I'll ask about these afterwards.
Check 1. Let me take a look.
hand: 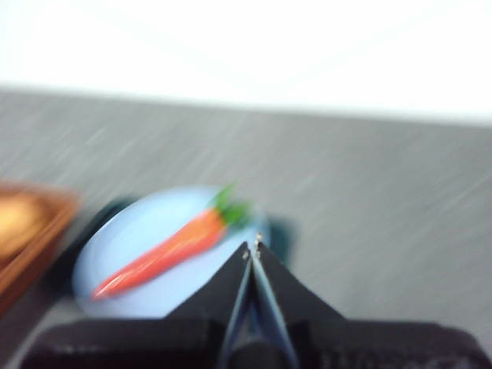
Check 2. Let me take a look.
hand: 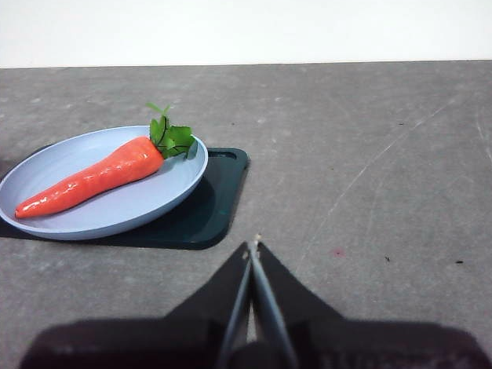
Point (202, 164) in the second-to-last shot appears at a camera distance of 59 centimeters.
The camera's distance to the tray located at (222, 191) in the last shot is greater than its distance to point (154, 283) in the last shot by 8 centimeters.
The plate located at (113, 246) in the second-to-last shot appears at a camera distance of 42 centimeters.
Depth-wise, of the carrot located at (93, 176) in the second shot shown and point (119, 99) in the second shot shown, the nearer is the carrot located at (93, 176) in the second shot shown.
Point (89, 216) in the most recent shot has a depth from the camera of 33 centimeters.
